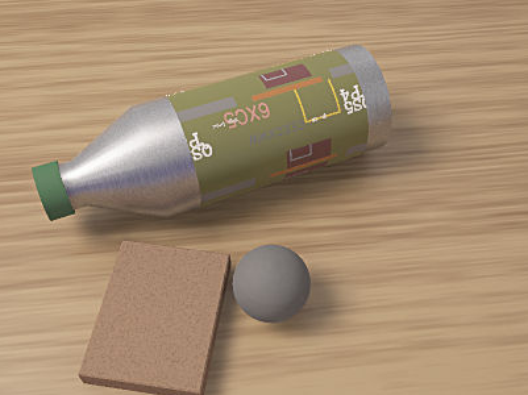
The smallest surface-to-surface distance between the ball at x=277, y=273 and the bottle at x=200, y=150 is 0.04 meters.
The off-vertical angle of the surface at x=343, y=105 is 48°.
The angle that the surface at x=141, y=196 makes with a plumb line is 11°.
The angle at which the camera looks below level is 54°.
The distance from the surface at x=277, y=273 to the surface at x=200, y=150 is 0.08 meters.
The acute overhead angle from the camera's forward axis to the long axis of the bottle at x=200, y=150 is 67°.
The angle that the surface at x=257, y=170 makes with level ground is 82°.
